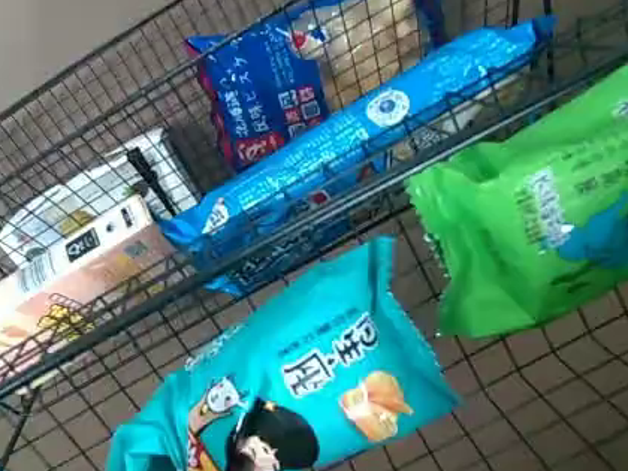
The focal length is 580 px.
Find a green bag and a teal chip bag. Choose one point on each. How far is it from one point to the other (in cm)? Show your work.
Green bag: pixel (543, 217), depth ≈ 13.3 cm
Teal chip bag: pixel (331, 370), depth ≈ 14.8 cm
Gap across the image ≈ 6.0 cm
Depth gap = 14.8 − 13.3 = 1.5 cm
Distance = √(gap across the image² + depth gap²) = √(6.0² + 1.5²) = 6.2 cm
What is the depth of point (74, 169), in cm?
50.0
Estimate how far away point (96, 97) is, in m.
0.48
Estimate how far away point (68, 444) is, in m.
0.61
